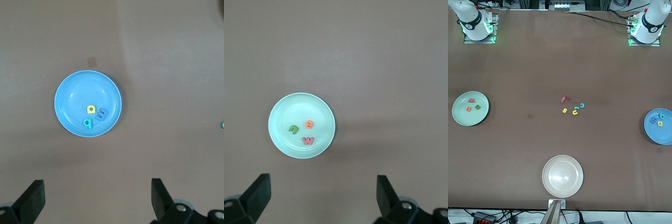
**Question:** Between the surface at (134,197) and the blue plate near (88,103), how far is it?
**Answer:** Approx. 34.5cm

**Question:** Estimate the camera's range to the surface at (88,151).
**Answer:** Approx. 57.4cm

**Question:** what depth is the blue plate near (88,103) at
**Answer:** Approx. 55.0cm

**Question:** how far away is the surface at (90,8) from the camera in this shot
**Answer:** Approx. 52.3cm

